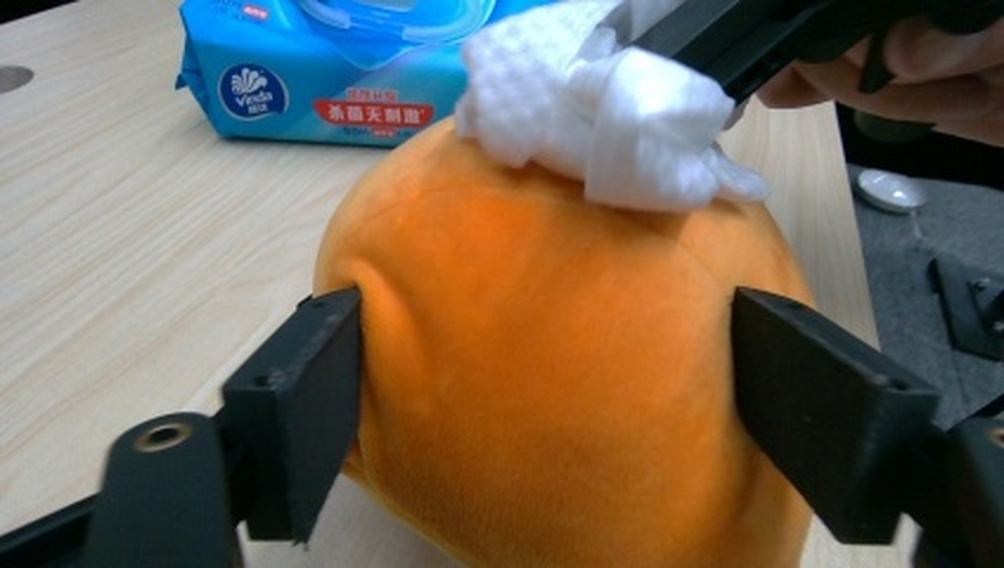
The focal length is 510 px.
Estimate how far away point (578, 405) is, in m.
0.08
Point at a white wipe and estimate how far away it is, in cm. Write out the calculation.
Location: (581, 105)
Edges: (469, 85), (727, 119)
Size in pixels = sqrt((727 - 469)^2 + (119 - 85)^2) = 260 px
True size: about 4.1 cm
Depth = focal length * true size / size in pixels = 510 * 4.1 / 260 = 8.0 cm
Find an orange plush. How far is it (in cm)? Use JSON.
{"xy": [555, 448], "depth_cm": 7.6}
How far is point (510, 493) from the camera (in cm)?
7.8
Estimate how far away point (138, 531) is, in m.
0.05
